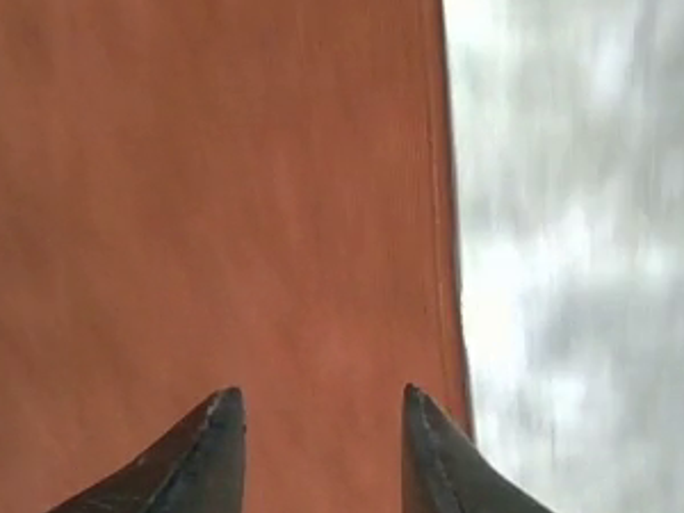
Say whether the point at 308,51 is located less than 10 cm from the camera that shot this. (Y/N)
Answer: N
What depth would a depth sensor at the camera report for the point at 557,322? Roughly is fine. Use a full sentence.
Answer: From where the picture was taken, the point at 557,322 is about 24 cm away.
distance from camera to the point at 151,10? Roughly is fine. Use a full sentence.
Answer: Seen from the camera, the point at 151,10 lies at a depth of 26 cm.
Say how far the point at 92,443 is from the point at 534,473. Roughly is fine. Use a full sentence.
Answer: The actual distance between the point at 92,443 and the point at 534,473 is close to 15 cm.
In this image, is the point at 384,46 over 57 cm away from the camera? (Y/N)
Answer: N
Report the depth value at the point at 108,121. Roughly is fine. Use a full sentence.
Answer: From the lens, the point at 108,121 is about 27 cm away.
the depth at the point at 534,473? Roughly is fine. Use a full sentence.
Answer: The distance between the camera and the point at 534,473 comes out to 25 cm.
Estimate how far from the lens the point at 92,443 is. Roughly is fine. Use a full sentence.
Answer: Seen from the camera, the point at 92,443 lies at a depth of 30 cm.
